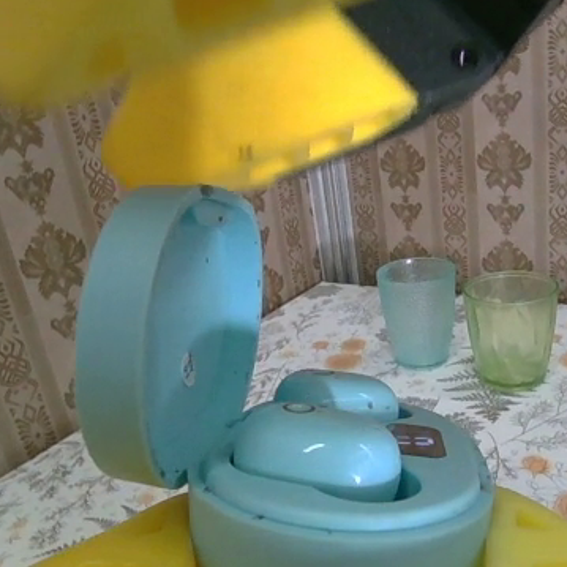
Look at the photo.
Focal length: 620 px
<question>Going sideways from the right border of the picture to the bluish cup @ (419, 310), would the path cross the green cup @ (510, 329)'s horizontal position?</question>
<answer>yes</answer>
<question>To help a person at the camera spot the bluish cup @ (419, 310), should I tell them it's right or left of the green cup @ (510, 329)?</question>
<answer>left</answer>
